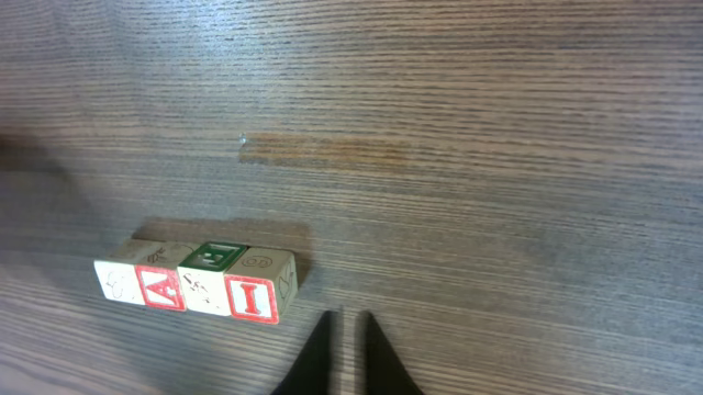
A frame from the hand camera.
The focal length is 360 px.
Can you tell whether the cube at pixel (261, 274) is broader than 6 cm? Answer yes or no.
No.
distance from camera to the cube at pixel (261, 274)? (in cm)
18.8 cm.
